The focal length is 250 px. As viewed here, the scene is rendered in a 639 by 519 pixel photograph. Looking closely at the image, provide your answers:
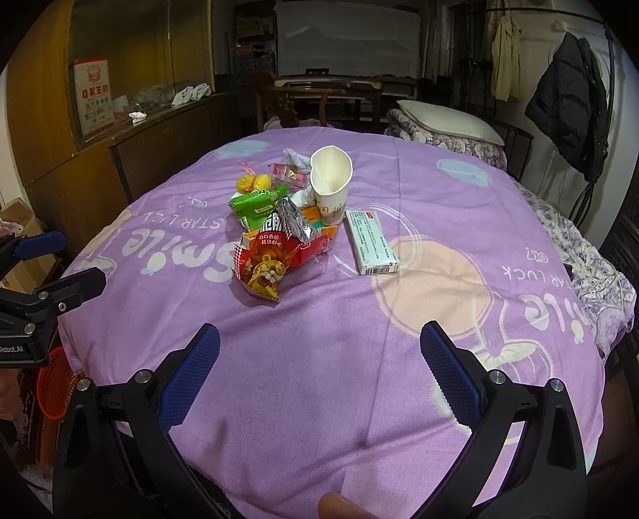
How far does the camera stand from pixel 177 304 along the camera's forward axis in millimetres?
242

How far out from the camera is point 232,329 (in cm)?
21.9

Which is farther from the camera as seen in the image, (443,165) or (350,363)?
(443,165)

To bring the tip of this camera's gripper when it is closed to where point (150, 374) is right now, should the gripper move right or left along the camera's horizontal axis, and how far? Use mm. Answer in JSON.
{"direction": "left", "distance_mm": 60}

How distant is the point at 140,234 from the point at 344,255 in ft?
1.11

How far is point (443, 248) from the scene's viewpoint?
306mm

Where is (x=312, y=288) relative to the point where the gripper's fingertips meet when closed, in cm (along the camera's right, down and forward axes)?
(-1.0, -0.2, 12.3)

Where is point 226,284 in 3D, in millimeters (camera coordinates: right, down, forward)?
(-108, 33, 264)

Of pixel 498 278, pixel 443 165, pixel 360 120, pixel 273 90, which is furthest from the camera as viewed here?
pixel 360 120

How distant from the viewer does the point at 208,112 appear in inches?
33.46

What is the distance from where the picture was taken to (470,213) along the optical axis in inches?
14.74

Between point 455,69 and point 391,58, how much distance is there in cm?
89.6

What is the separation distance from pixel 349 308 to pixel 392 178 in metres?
0.32

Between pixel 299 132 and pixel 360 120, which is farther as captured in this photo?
pixel 360 120

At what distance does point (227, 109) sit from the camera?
3.585ft

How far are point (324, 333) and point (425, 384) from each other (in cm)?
10.5

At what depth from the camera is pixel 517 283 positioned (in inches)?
10.19

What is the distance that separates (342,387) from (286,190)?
25.7 centimetres

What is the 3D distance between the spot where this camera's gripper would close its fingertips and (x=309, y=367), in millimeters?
90

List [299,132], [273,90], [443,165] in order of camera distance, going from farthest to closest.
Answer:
[273,90] → [299,132] → [443,165]

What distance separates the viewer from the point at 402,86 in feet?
8.79

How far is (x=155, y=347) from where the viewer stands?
0.20 metres

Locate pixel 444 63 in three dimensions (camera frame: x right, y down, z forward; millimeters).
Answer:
(1494, -2308, 1996)

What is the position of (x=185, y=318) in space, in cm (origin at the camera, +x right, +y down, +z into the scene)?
(-14.5, 6.8, 22.9)

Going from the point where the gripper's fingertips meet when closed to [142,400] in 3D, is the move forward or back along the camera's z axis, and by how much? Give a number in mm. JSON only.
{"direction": "back", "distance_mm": 79}

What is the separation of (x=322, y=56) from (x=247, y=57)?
1.03 meters
